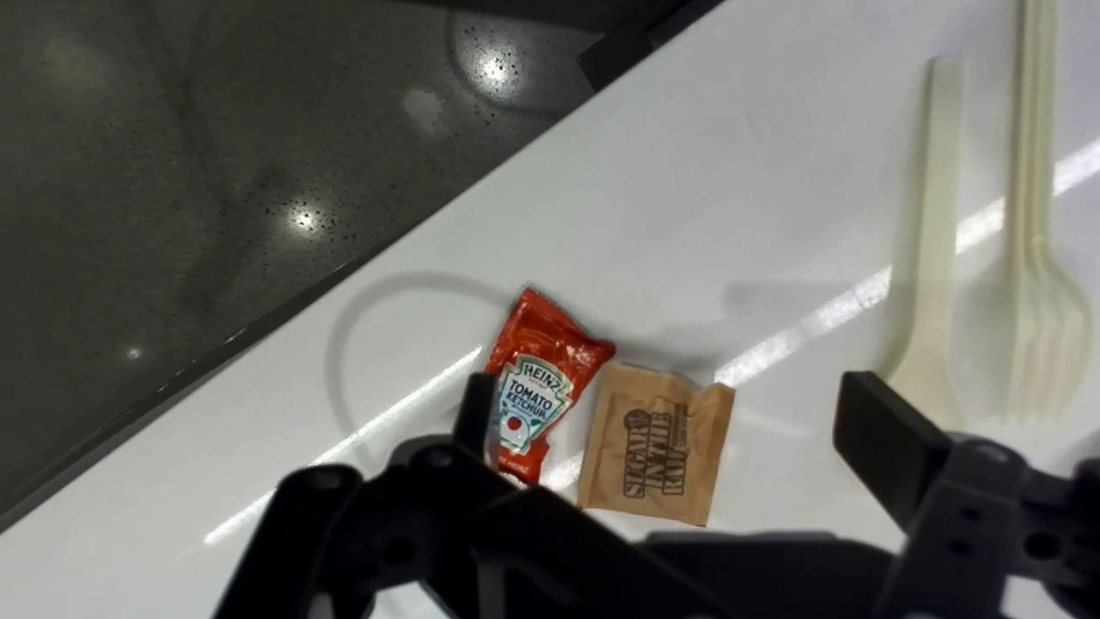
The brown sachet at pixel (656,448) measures 50 millimetres across.
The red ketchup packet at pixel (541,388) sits 234 millimetres from the camera.
